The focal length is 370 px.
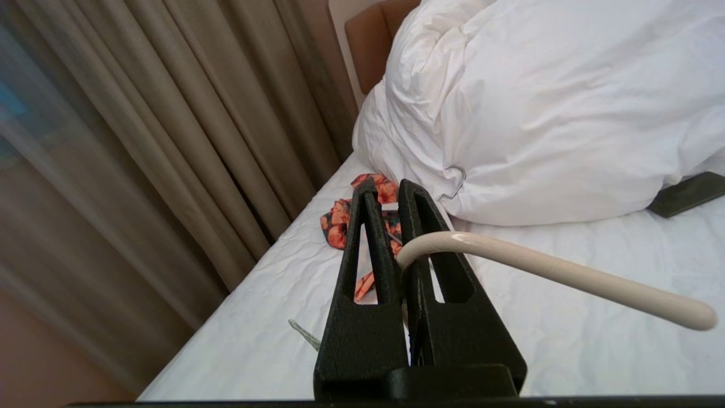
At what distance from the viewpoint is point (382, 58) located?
5.260ft

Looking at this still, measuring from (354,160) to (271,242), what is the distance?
74.2 cm

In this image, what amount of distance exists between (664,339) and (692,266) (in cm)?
16.7

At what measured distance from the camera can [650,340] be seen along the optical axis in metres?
0.54

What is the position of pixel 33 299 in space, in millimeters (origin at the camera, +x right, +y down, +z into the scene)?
(-1057, 301, 1148)

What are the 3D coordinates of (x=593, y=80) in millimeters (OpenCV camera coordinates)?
(456, -248, 702)

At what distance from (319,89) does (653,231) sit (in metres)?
1.70

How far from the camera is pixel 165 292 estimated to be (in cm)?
149.4

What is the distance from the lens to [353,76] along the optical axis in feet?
4.95

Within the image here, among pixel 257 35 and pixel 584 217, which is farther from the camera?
pixel 257 35

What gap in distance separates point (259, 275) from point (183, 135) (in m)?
0.77

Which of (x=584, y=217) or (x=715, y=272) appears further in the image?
(x=584, y=217)

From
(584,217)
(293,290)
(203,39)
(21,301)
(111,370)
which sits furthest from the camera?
(203,39)

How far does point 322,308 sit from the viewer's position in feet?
2.78

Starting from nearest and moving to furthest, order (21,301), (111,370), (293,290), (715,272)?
1. (715,272)
2. (293,290)
3. (21,301)
4. (111,370)

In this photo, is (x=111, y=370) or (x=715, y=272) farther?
(x=111, y=370)

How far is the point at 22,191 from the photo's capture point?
112.5 centimetres

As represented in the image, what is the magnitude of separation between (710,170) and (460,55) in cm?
58.4

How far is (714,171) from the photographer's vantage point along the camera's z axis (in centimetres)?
74.3

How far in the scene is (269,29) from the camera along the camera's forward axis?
1.74 meters

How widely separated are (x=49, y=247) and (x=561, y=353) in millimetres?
1491

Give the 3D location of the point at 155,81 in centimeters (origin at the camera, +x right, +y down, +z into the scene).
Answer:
(-77.2, -46.4, 133.6)

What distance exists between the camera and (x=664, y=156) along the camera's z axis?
66.6 centimetres
